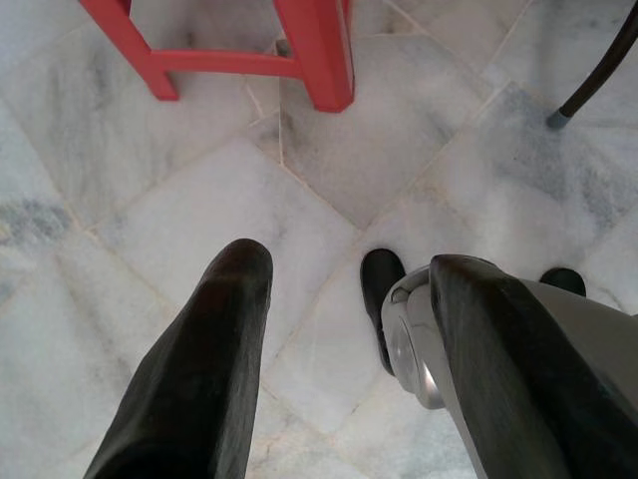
Work out how far the pale marble floor near <151, 200> is from the camera's viewpoint. Tell me briefly.
Maybe 672 mm.
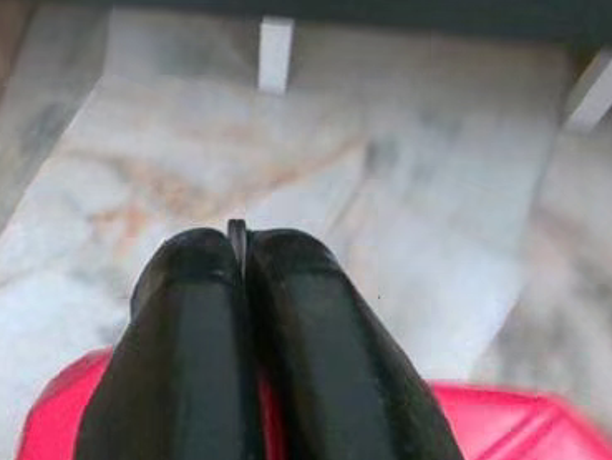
Work out how far the spot at <52, 396> is from the camera's viewpoint. Tell me briefly.
Maybe 280 mm.
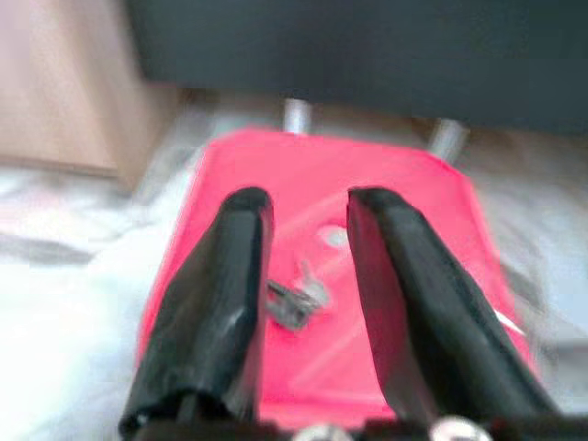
Work out how far the spot at <481, 274> is from the camera's viewpoint. Tell me briefly.
Maybe 298 mm.
